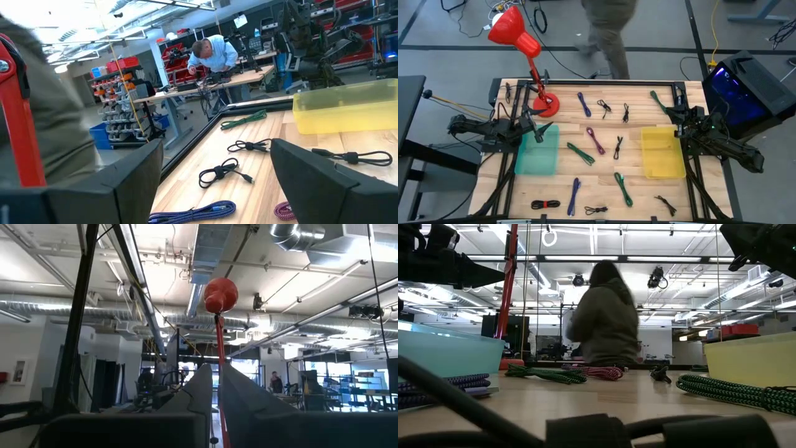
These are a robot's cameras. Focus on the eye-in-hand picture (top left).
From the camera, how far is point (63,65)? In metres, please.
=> 4.713 m.
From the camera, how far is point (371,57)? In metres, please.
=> 3.539 m.
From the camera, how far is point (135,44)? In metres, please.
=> 5.162 m.
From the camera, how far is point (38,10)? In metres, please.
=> 3.991 m.
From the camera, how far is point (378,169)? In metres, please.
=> 0.341 m.
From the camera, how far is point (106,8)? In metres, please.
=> 4.587 m.
